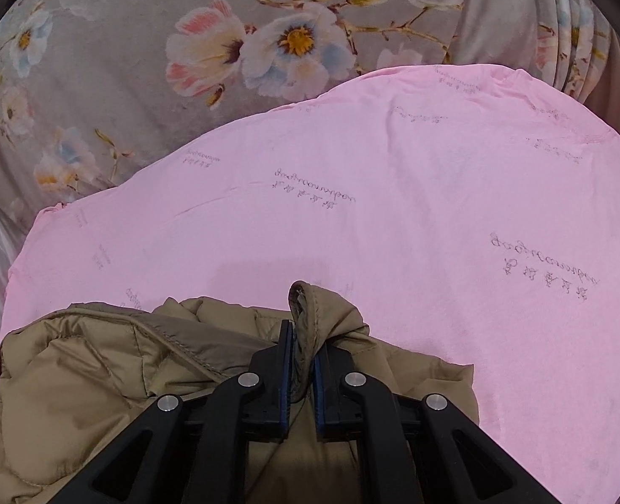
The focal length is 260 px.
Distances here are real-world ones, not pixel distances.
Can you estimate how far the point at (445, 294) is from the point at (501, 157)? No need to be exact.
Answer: I get 20 centimeters.
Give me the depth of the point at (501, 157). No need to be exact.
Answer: Somewhere near 22 centimeters.
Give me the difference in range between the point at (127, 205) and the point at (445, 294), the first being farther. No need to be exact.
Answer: 26 centimeters.
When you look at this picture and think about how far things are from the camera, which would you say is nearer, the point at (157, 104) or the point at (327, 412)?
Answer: The point at (327, 412) is closer.
